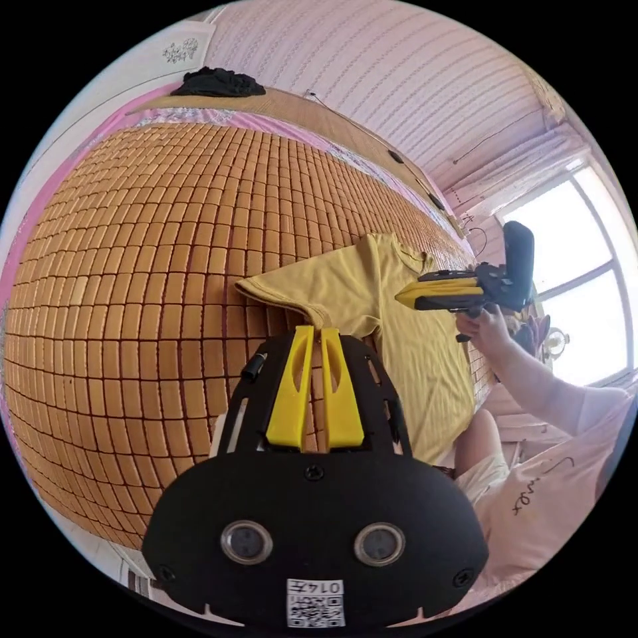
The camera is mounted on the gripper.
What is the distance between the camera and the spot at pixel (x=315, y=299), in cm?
About 24.1 centimetres.
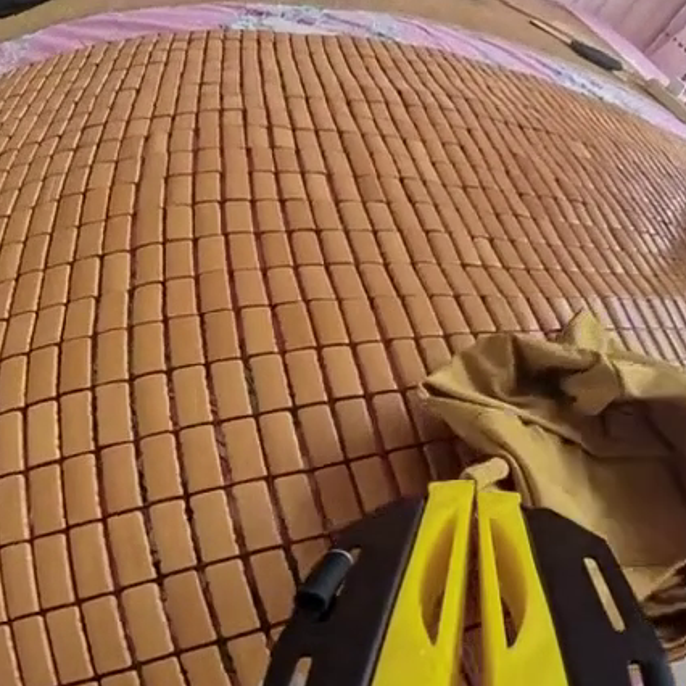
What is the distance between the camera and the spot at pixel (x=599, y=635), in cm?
About 5.7 centimetres.
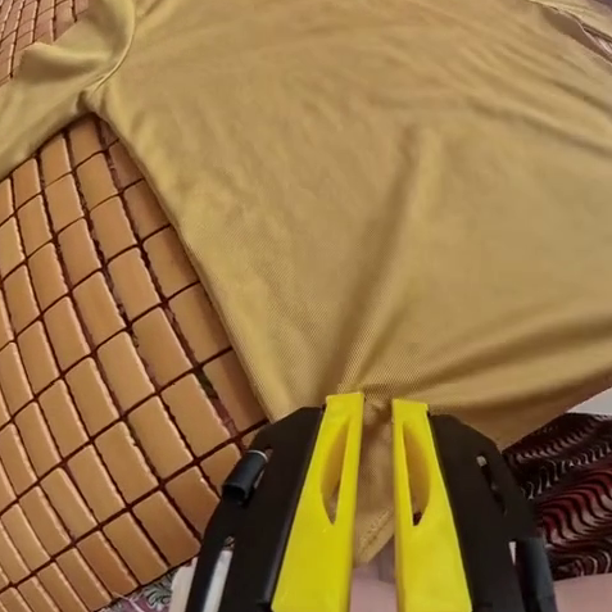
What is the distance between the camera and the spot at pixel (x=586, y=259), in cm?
About 19.4 centimetres.
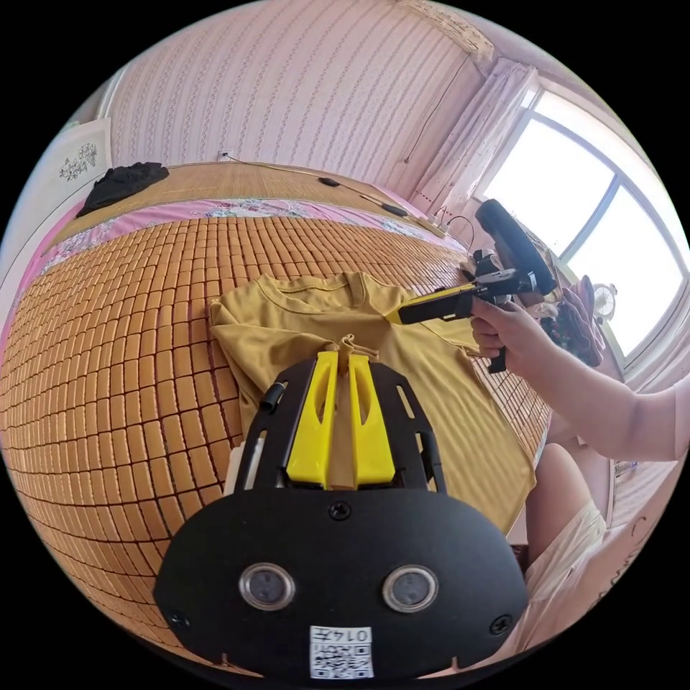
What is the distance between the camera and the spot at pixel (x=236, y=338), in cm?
About 19.6 centimetres.
